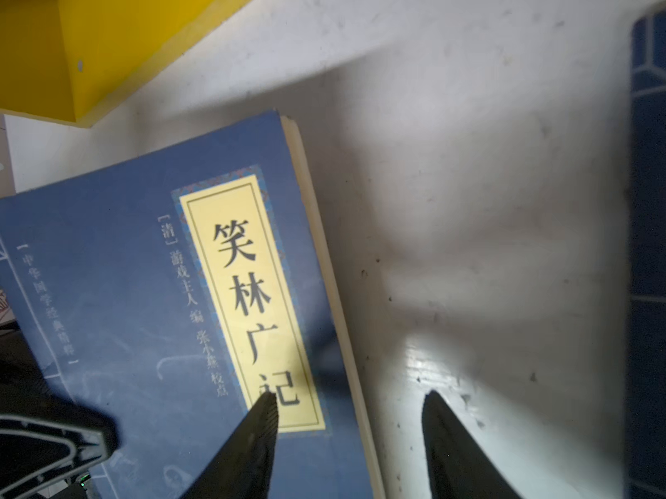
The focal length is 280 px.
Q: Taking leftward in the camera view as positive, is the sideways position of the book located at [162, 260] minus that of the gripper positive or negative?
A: positive
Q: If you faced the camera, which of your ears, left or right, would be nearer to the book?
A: right
